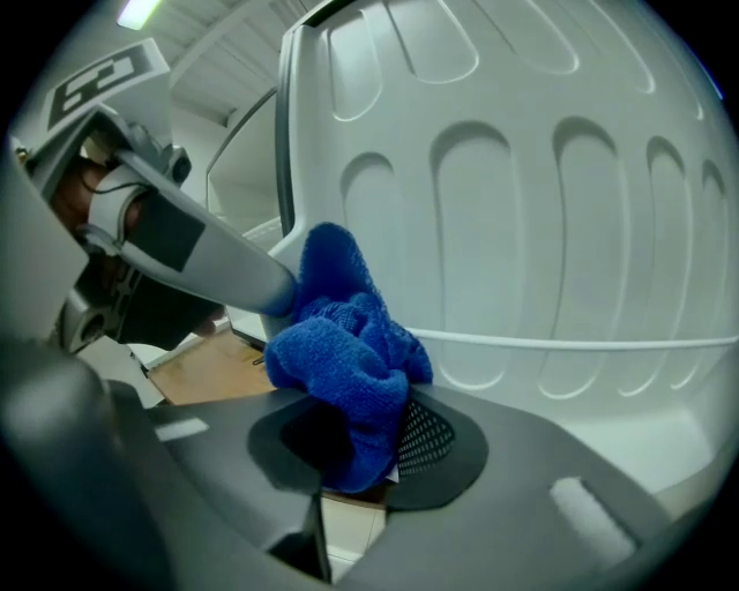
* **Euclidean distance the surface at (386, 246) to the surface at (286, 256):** 5.9 cm
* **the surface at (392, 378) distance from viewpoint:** 8.1 cm
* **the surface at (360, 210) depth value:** 10.3 cm
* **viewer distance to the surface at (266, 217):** 44.1 cm
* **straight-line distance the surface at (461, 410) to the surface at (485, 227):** 8.3 cm
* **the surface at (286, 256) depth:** 9.5 cm
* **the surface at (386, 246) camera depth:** 10.1 cm
